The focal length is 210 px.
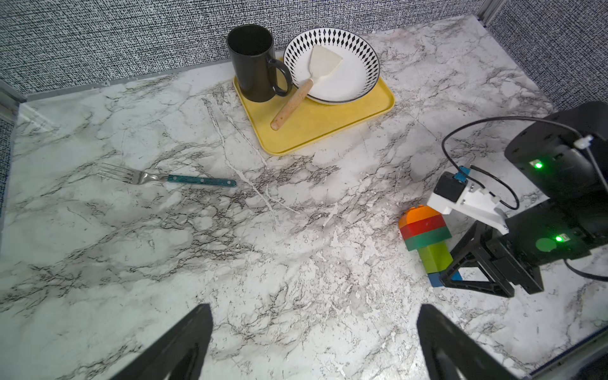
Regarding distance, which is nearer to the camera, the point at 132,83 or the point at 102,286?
the point at 102,286

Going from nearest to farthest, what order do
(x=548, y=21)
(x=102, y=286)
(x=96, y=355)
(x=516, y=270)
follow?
(x=516, y=270) < (x=96, y=355) < (x=102, y=286) < (x=548, y=21)

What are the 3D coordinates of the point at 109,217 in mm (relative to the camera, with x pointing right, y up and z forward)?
(-322, -35, 339)

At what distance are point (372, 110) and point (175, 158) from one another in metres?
0.395

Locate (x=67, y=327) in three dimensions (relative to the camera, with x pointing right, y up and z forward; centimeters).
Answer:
(-32.8, -16.8, 28.5)

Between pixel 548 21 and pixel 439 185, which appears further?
pixel 548 21

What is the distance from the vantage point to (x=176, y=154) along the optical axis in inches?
15.19

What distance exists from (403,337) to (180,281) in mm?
337

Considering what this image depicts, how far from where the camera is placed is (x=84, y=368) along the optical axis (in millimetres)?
272

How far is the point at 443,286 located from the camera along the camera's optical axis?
317 millimetres

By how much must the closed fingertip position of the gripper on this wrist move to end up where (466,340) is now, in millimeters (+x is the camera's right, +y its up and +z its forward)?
(53, 4, -24)

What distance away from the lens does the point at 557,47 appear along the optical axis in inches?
19.28

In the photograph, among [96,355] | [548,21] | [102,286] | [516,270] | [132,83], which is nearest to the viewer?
[516,270]

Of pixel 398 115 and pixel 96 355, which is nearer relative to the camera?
pixel 96 355

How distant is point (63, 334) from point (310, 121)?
0.476 metres

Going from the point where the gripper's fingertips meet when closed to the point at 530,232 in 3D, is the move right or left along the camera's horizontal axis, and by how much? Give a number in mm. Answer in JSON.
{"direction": "right", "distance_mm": 233}

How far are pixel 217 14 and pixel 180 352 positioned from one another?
550mm

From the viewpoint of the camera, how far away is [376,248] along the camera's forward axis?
0.351 metres

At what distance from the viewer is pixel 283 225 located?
0.354 m

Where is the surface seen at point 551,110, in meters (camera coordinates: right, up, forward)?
(0.550, 0.180, 0.486)

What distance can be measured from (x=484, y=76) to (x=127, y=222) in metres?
0.794

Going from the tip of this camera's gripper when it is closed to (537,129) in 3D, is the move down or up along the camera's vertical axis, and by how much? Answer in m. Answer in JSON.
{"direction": "up", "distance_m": 0.107}

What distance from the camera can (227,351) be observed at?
289mm

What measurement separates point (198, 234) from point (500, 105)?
0.672 meters

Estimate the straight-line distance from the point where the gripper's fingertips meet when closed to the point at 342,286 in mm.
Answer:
251

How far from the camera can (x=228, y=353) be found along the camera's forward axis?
0.945 ft

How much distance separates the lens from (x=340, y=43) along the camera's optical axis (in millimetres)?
479
